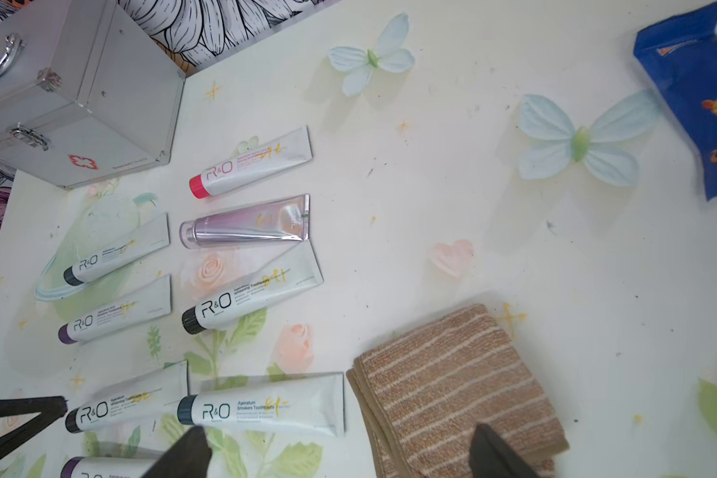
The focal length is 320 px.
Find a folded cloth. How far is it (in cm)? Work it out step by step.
Pixel: (449, 382)
Opposite edges: (369, 440), (542, 388)
Span in the image = sqrt((542 - 369)^2 + (440 - 388)^2) = 181 px
True span ≈ 13.7 cm
Depth = focal length * true span / span in the image = 320 * 13.7 / 181 = 24.2 cm
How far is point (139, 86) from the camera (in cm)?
45.7
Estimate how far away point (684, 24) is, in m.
0.250
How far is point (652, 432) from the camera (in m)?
0.213
